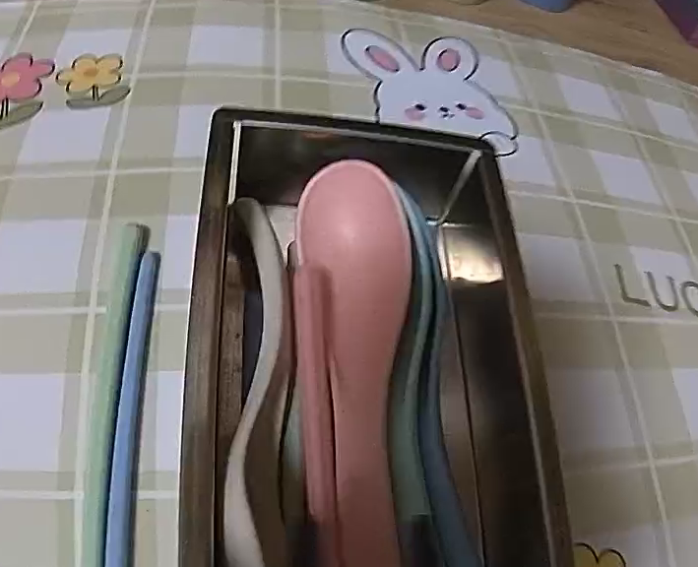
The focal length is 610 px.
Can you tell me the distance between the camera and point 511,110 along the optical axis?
291 mm

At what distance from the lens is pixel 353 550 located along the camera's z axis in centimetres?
14.5

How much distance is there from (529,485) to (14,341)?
0.165 meters

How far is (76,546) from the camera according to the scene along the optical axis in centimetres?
14.8

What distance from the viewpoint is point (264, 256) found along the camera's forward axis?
18.6cm

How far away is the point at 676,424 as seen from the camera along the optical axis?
21.0cm

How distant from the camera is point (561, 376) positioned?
0.692 feet

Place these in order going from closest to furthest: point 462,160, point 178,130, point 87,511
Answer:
point 87,511 → point 462,160 → point 178,130

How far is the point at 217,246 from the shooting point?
0.162 meters

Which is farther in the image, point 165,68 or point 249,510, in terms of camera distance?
point 165,68

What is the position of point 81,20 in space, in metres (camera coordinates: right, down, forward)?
(-0.137, -0.141, 0.273)

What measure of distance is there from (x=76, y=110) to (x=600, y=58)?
307mm

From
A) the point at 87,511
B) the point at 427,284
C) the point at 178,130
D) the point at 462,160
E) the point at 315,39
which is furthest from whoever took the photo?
the point at 315,39

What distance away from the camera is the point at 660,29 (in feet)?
1.519

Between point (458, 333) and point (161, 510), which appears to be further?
point (458, 333)

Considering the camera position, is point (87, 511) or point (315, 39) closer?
point (87, 511)

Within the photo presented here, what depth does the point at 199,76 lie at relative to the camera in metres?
0.260

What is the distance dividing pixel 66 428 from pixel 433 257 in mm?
125

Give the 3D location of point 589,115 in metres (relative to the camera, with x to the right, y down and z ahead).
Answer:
(0.130, -0.096, 0.307)

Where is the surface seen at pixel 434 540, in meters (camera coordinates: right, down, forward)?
(0.017, 0.049, 0.108)

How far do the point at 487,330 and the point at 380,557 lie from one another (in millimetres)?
75

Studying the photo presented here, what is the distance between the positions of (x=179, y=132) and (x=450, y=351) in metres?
0.140

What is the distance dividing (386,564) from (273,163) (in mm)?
132
